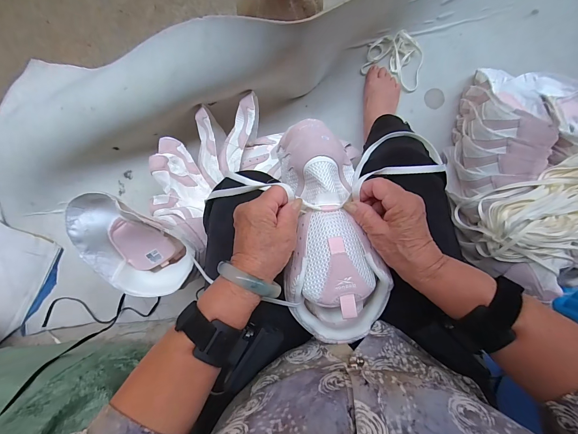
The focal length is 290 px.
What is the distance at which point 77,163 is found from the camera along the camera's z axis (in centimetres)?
78.3

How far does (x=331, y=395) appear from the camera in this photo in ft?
0.71

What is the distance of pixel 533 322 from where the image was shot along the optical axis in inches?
9.56

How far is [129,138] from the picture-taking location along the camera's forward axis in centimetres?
72.6

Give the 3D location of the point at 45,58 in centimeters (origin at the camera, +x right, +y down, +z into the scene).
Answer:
(-71.2, -46.4, 85.7)

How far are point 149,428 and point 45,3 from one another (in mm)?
1177

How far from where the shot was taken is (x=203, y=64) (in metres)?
0.57

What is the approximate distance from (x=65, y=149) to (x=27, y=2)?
1.675ft

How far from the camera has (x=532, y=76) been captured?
2.260ft

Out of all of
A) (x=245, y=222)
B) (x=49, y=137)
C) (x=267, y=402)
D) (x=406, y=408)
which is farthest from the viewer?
(x=49, y=137)

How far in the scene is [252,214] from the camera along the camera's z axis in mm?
283

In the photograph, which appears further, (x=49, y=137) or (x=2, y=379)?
(x=49, y=137)

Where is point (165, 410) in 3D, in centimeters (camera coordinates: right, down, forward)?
(-9.8, 15.3, 23.2)

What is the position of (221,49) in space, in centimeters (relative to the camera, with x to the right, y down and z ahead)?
(-12.7, -31.5, 55.1)

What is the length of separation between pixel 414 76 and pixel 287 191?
605 mm

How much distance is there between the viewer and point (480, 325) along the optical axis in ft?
0.84

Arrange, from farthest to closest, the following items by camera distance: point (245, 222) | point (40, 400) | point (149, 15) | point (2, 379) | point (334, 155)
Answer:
1. point (149, 15)
2. point (2, 379)
3. point (40, 400)
4. point (334, 155)
5. point (245, 222)

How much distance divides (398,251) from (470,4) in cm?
76.4

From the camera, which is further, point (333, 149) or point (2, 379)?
point (2, 379)

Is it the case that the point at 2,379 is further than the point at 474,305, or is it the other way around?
the point at 2,379

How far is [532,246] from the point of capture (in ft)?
1.72

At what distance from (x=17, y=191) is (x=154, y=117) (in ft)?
1.60

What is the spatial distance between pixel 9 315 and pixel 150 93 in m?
0.79
